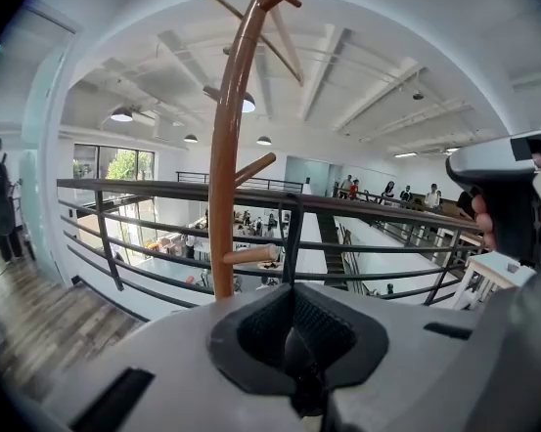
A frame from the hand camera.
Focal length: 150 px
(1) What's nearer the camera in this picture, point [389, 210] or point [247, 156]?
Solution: Point [389, 210].
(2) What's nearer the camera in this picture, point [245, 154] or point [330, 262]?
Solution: Point [330, 262].
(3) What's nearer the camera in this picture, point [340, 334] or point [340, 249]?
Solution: Point [340, 334].
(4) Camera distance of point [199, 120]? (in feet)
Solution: 16.2 ft.
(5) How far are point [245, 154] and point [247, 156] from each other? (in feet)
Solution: 0.4 ft.
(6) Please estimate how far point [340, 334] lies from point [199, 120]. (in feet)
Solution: 22.3 ft.
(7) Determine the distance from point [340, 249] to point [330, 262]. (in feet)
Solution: 15.6 ft.
